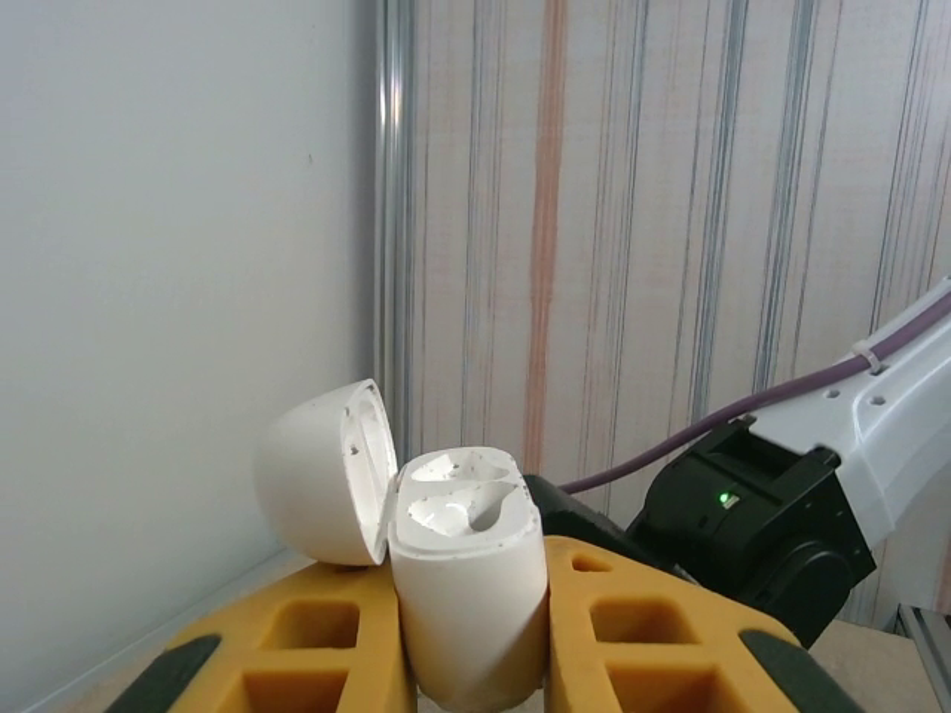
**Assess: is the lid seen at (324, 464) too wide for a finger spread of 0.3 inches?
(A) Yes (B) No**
(A)

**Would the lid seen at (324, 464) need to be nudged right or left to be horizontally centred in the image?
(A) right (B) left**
(A)

